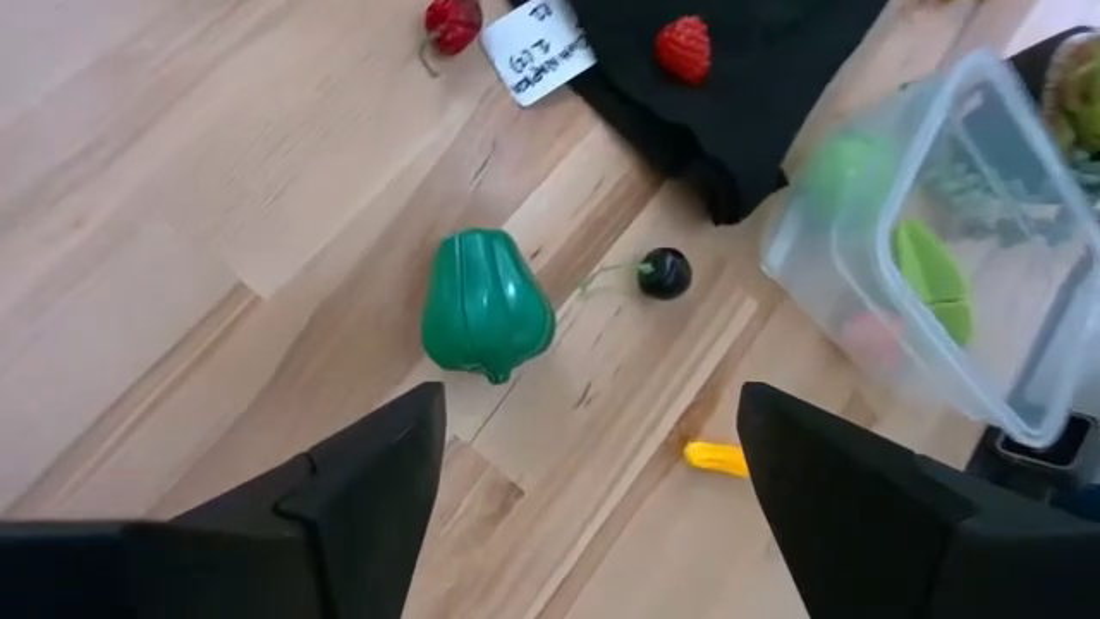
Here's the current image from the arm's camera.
Imagine showing someone this image flipped left-to-right; which object would they see farther left, the green pepper at x=490, y=320 or the red berry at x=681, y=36?

the red berry

Which side of the green pepper at x=490, y=320 is the midpoint between the green pepper at x=490, y=320 and the red berry, left or right?

right

